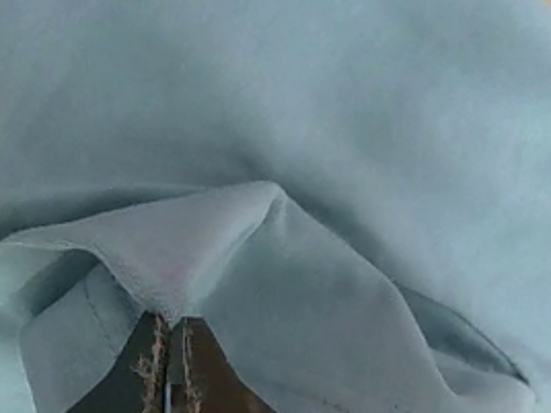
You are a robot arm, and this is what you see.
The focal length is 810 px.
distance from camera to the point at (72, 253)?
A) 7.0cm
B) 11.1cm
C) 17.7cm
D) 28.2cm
C)
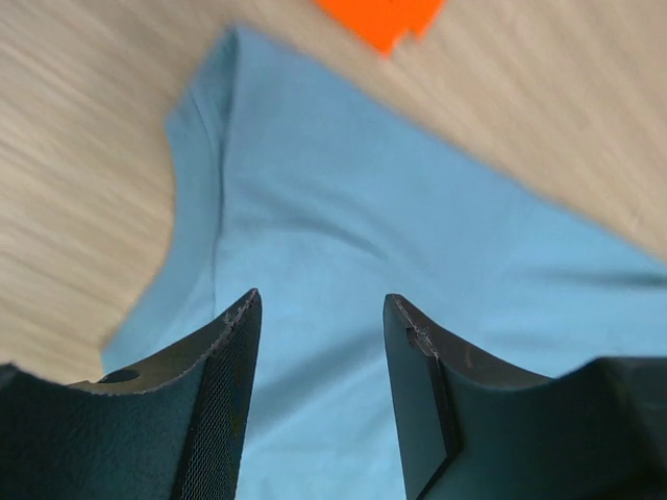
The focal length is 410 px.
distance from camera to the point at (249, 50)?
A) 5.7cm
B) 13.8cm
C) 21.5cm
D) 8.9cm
C)
